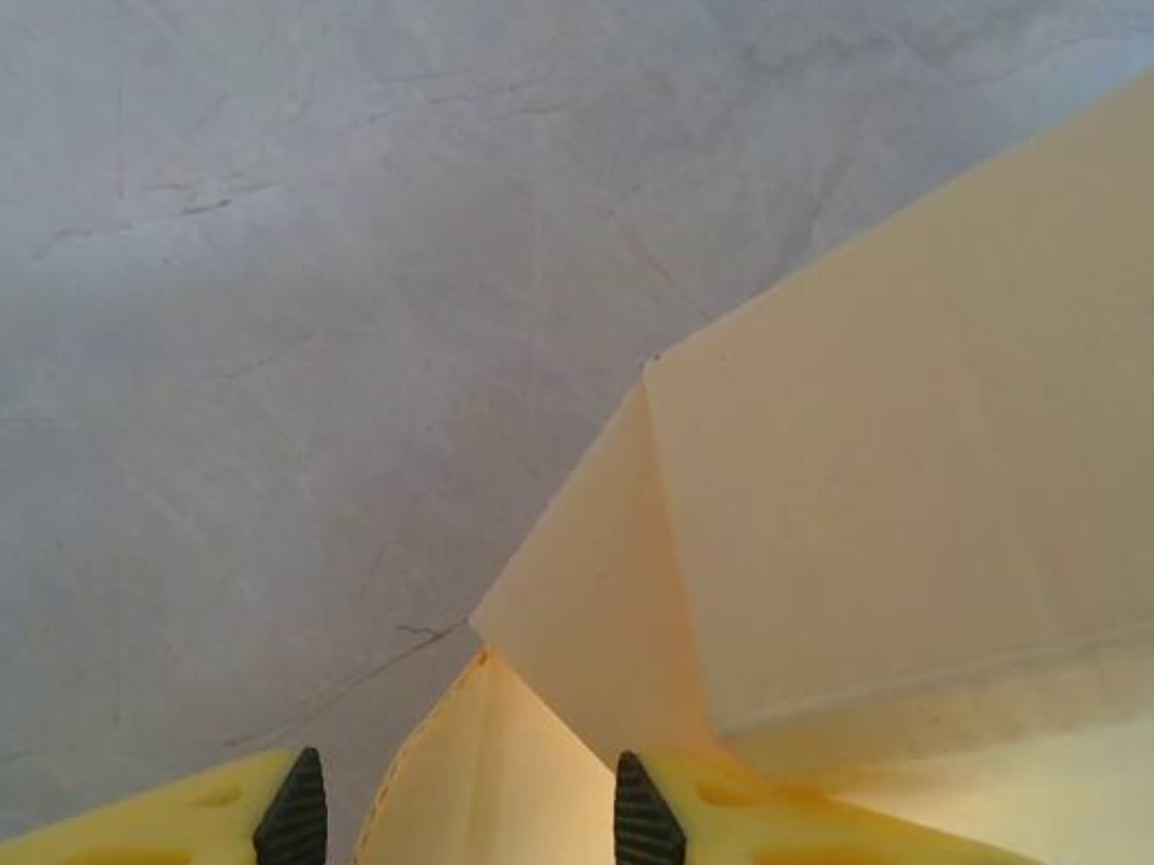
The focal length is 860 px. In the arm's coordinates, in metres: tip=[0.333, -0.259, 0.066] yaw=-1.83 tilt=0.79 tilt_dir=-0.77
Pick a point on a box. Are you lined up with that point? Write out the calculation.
Box: at (909, 449)
Going straight down, the gripper lands at: (337, 756)
Gap right in the image ≈ 0.020 m
Gap up in the image ≈ 0.031 m
Image right, in the arm's axes = (cos(yaw), sin(yaw)) = (cos(-1.83), sin(-1.83)) = (-0.256, -0.967)
Image up, in the arm's axes = (-sin(yaw), cos(yaw)) = (0.967, -0.256)
Move = gap right × image right + gap up × image up = 0.020 × (-0.256, -0.967) + 0.031 × (0.967, -0.256) = (0.025, -0.027) m
Goal = tip + move = (0.333, -0.259) + (0.025, -0.027) = (0.358, -0.286) m
Length of the move = √(0.025² + (-0.027)²) = 0.037 m
Lined up (within 0.02 m)? 0.037 ≥ 0.02, so no
